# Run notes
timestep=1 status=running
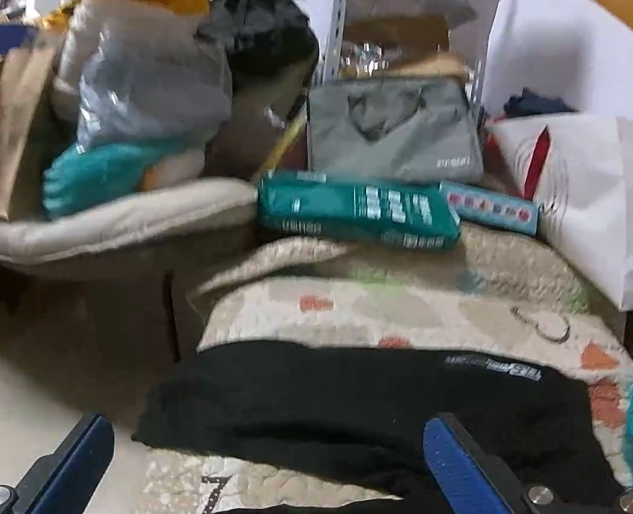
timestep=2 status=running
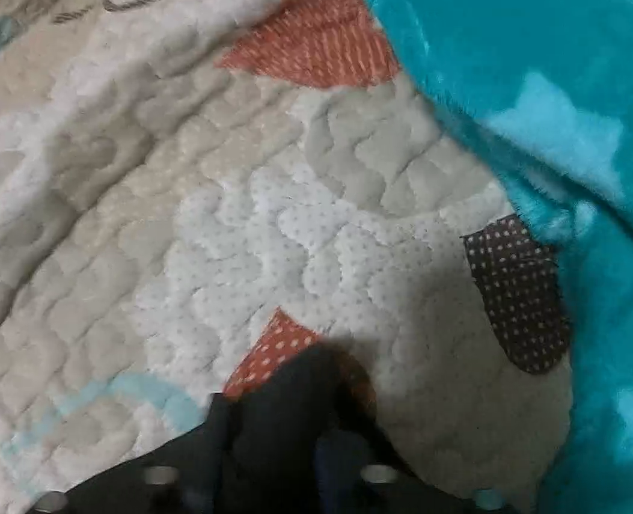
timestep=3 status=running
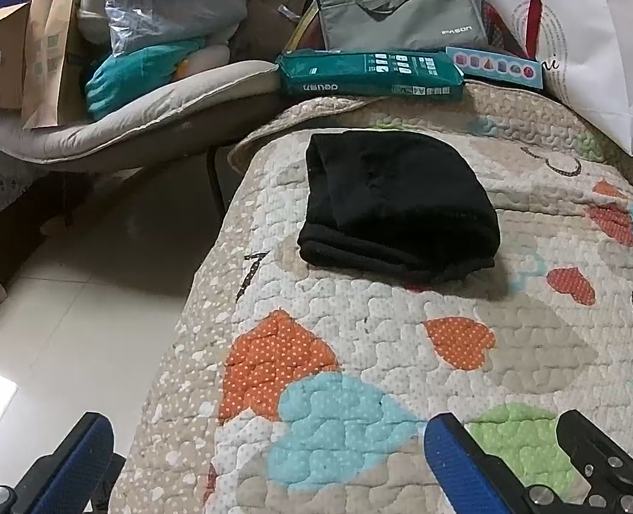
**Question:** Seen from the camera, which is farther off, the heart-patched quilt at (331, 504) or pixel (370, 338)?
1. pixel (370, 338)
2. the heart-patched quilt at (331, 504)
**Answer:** 1. pixel (370, 338)

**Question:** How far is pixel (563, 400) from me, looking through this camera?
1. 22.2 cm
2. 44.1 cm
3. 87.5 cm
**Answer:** 1. 22.2 cm

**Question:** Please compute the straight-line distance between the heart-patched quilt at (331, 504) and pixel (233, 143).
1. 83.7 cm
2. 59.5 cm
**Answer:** 2. 59.5 cm

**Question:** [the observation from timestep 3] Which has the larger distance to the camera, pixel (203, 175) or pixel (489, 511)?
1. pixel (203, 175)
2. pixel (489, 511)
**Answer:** 1. pixel (203, 175)

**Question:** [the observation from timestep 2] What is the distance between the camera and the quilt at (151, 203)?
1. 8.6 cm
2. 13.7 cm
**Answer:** 2. 13.7 cm

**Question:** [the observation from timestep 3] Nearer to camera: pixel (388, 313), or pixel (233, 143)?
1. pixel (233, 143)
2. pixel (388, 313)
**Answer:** 2. pixel (388, 313)

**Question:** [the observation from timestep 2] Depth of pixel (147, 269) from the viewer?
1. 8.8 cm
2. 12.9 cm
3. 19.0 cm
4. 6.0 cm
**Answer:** 2. 12.9 cm

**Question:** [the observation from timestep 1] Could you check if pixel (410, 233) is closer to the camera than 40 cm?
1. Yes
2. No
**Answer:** 2. No

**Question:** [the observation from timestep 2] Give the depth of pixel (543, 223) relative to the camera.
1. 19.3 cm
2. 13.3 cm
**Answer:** 2. 13.3 cm

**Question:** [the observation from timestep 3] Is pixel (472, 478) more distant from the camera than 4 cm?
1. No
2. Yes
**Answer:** 2. Yes

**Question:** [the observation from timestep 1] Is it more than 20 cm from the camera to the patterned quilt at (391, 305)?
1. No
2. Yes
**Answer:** 2. Yes

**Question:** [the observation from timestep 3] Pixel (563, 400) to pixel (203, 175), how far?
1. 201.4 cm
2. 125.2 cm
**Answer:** 2. 125.2 cm

